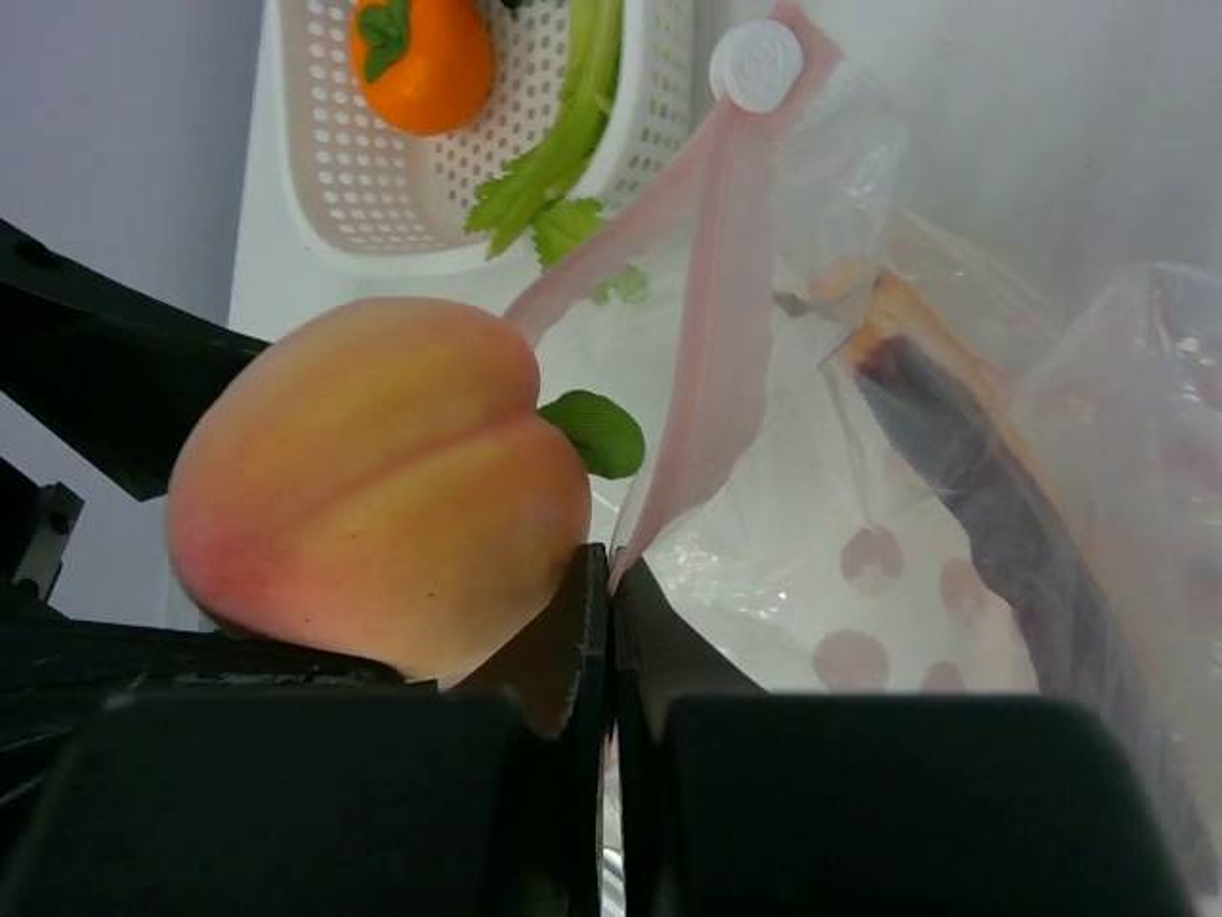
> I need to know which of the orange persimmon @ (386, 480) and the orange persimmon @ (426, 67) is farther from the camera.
orange persimmon @ (426, 67)
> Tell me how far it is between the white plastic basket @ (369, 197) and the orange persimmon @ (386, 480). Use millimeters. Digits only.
368
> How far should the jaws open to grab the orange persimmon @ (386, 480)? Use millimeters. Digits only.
73
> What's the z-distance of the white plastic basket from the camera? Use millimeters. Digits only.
440
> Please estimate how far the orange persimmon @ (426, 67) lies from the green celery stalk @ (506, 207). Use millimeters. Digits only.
109
